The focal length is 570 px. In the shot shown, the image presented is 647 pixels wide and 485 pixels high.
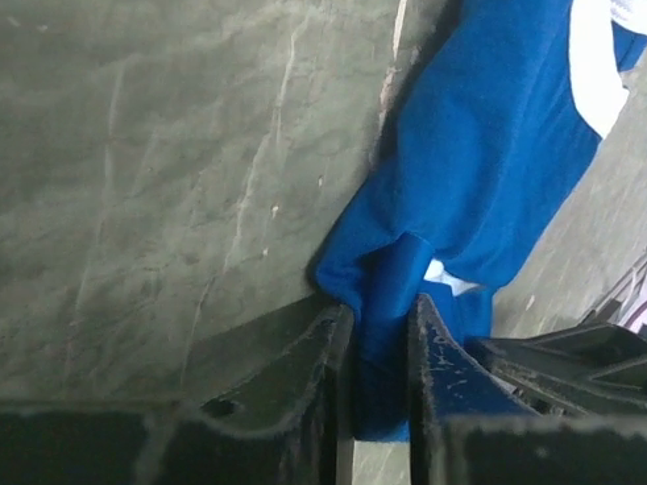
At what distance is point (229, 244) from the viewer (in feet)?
0.375

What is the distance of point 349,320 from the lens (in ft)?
0.401

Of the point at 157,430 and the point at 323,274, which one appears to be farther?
the point at 323,274

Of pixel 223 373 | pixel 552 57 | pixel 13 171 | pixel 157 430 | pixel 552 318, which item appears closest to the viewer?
pixel 157 430

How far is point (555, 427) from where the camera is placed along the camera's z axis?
32 mm

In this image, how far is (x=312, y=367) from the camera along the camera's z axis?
0.309 feet

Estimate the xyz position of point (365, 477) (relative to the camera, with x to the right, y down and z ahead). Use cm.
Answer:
(0.8, 4.5, 11.0)

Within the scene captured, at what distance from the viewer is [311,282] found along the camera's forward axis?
0.139 m

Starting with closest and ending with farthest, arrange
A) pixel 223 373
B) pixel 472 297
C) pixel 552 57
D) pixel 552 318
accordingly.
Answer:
pixel 223 373, pixel 552 57, pixel 472 297, pixel 552 318

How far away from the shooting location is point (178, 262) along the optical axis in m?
0.106

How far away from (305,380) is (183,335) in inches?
1.37

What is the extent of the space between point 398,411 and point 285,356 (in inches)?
1.20

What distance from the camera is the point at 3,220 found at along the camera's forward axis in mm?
81

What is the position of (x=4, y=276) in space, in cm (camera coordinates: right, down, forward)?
(-4.3, 0.5, 8.4)

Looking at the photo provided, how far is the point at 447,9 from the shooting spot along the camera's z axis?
0.139 metres

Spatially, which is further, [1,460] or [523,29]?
[523,29]

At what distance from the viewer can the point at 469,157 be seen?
138 millimetres

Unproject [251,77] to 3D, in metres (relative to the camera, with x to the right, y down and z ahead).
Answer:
(-0.012, -0.029, 0.102)

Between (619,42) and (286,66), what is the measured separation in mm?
141

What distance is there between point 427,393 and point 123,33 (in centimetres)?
6.6

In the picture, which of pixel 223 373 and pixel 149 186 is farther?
pixel 223 373
